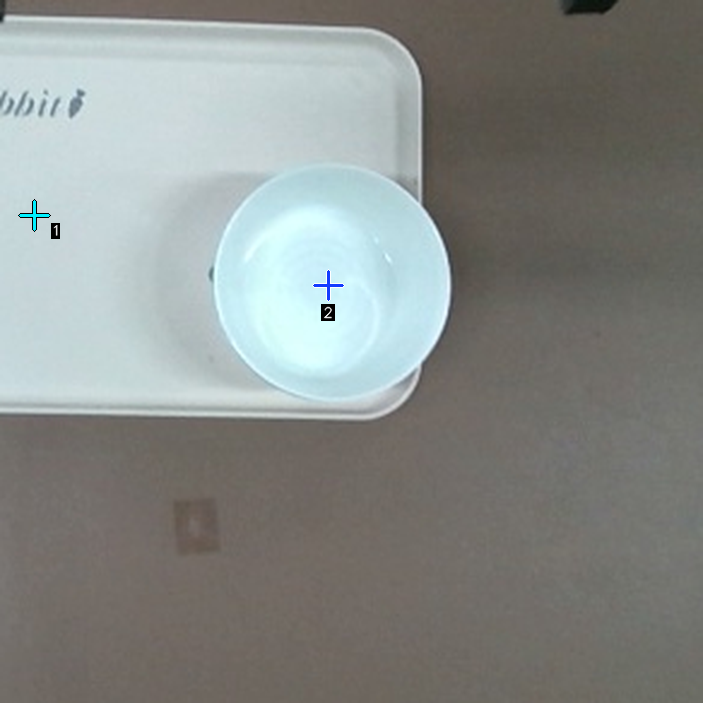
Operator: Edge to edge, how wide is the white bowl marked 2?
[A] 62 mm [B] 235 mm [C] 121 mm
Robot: C
